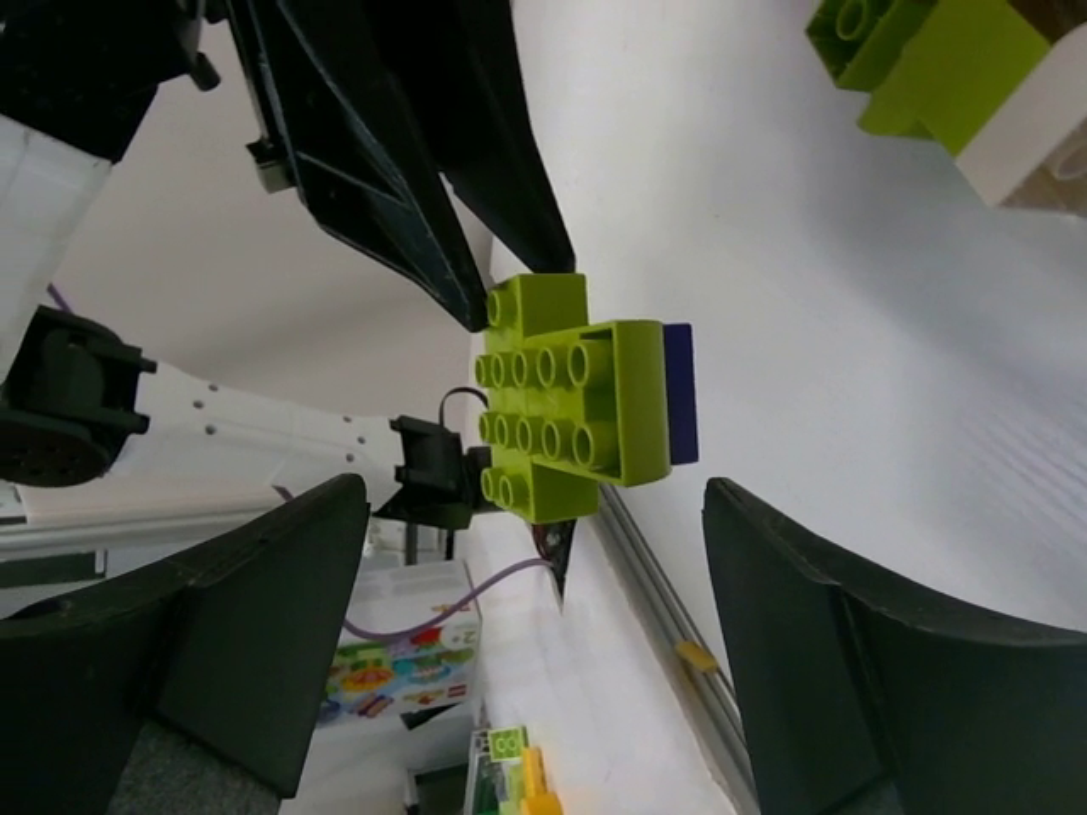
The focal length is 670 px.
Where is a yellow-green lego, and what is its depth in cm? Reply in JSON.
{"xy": [574, 420], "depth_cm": 13.9}
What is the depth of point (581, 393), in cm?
13.0
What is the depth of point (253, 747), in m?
0.094
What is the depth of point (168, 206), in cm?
67.2
